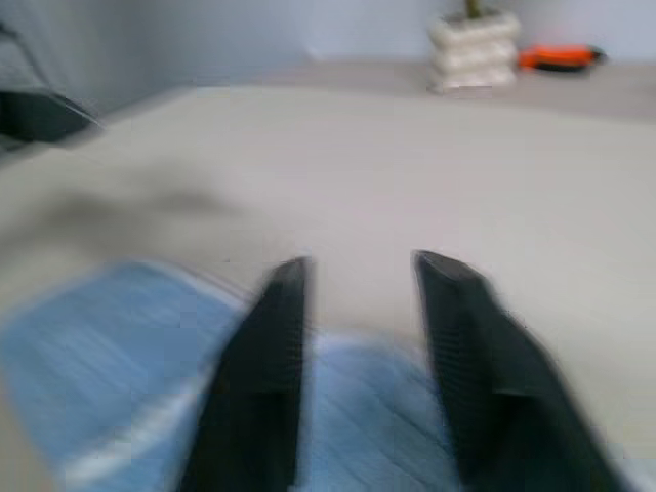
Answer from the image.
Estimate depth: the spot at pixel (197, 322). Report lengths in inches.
8.7in.
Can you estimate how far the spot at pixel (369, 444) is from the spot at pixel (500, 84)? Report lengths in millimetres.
452mm.
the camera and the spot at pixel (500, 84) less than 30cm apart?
Nope.
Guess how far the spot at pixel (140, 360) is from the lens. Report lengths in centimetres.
20.9cm.
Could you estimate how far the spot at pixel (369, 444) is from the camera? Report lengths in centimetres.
14.5cm.
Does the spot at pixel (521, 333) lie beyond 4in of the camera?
Nope.
